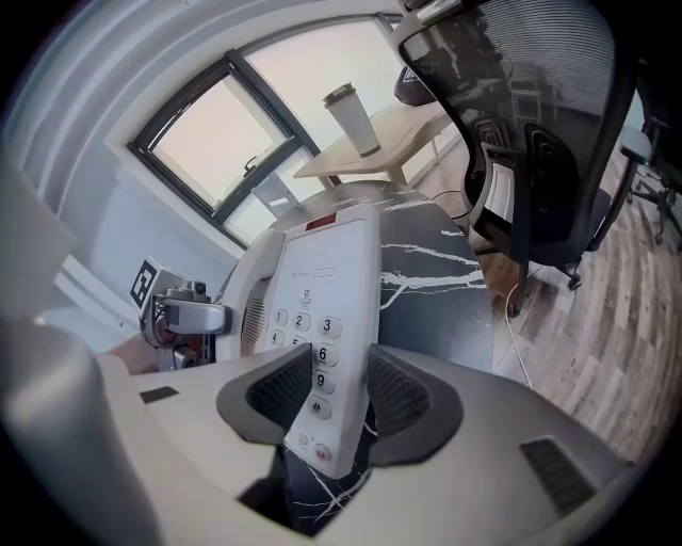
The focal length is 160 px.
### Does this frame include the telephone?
Yes

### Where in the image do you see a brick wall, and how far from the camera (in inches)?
I can't answer that: there isn't a brick wall in the photo.

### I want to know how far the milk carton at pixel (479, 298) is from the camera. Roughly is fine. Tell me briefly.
I don't see the milk carton anywhere in the frame.

